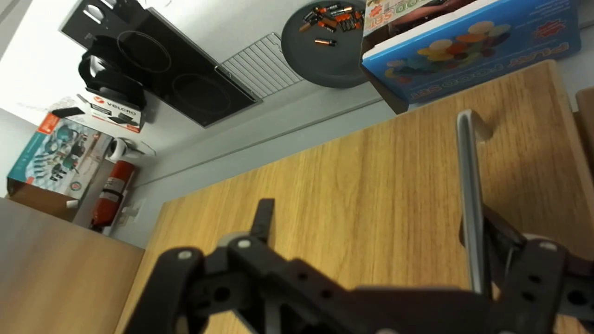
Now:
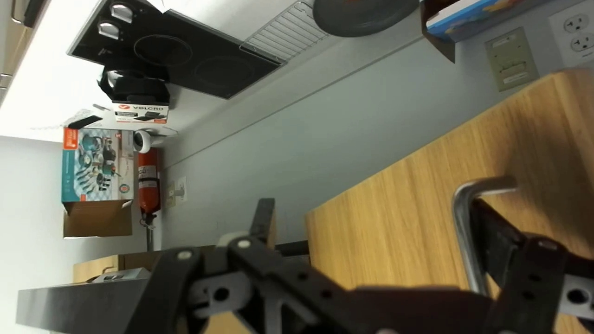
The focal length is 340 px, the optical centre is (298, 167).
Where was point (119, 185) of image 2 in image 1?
[72, 181]
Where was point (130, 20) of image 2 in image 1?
[113, 8]
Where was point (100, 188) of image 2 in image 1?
[52, 177]
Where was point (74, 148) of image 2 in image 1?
[47, 133]
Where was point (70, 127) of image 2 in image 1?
[54, 113]
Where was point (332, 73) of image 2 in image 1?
[299, 120]
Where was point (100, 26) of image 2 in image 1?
[87, 7]
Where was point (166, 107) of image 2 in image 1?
[138, 113]
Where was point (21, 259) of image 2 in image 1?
out of view
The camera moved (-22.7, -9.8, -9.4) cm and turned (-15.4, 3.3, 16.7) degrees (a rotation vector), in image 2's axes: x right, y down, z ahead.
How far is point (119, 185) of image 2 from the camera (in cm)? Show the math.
In image 1: (72, 181)
Lens distortion: small
With the camera's turn undone = (72, 181) rotated by (15.4, -3.3, -16.7) degrees = (44, 159)
Parallax in x = 44 - 119 = -75 px
Pixels from centre = 44 - 298 = -254 px
Depth = (focal length × move right - pixels from centre × move ahead) / parallax = (340 × (-22.7) - (-254) × (-9.4)) / (-75) = (-7718 - 2387.6) / (-75) = -10105.6 / (-75) = 134.7 cm
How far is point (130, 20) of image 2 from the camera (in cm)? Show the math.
In image 1: (113, 8)
Lens distortion: small
With the camera's turn undone = (113, 8) rotated by (15.4, -3.3, -16.7) degrees = (-8, -49)
Parallax in x = -8 - 130 = -138 px
Pixels from centre = -8 - 298 = -306 px
Depth = (focal length × move right - pixels from centre × move ahead) / parallax = (340 × (-22.7) - (-306) × (-9.4)) / (-138) = (-7718 - 2876.4) / (-138) = -10594.4 / (-138) = 76.8 cm
